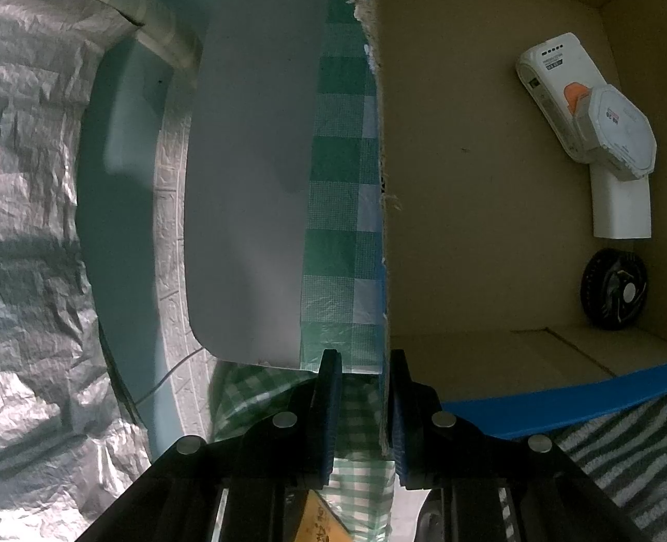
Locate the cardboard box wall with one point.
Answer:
[381,187]

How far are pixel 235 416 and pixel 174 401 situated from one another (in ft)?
0.514

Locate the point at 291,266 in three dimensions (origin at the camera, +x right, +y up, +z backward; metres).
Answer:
(-0.026, 0.003, -0.194)

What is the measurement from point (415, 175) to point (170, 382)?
0.593 meters

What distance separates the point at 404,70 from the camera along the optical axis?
0.169m

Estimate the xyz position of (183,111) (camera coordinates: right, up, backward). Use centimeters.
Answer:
(-28.8, 29.9, -49.7)

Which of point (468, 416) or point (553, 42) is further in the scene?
point (553, 42)

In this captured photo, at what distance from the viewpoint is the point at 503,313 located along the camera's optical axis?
0.606 ft

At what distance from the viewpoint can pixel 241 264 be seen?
19.7 cm

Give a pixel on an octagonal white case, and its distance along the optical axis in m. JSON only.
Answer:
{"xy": [616, 135], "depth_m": 0.116}

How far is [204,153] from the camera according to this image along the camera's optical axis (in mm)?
188

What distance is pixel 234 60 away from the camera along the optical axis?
0.575ft

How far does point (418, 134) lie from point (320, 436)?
0.554ft

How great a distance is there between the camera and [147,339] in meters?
0.480

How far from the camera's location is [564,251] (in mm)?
174

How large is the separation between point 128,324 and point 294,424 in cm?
47.7

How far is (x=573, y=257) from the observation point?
17.4cm

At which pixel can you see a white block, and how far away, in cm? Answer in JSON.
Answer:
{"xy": [621, 210], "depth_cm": 14.2}

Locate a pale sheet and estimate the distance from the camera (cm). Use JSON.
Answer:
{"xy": [254, 161], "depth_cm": 18.6}

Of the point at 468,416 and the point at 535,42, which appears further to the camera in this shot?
the point at 535,42

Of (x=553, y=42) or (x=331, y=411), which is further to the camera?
(x=553, y=42)

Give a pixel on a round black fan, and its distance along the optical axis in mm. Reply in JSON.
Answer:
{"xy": [614, 288], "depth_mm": 152}
